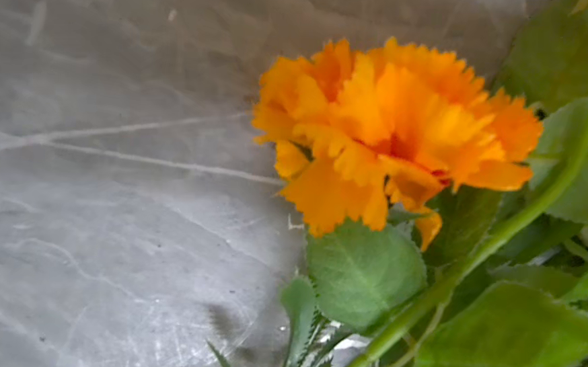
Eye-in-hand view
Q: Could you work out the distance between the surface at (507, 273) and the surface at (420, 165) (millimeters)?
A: 63 mm
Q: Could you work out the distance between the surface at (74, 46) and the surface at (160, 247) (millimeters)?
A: 57 mm
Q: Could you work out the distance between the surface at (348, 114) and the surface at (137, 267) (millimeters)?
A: 88 mm
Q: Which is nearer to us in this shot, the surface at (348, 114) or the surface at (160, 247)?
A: The surface at (348, 114)
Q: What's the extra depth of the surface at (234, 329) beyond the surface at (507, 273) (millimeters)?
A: 22 mm
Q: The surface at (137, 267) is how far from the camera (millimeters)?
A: 147 mm
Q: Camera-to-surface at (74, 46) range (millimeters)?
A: 132 mm
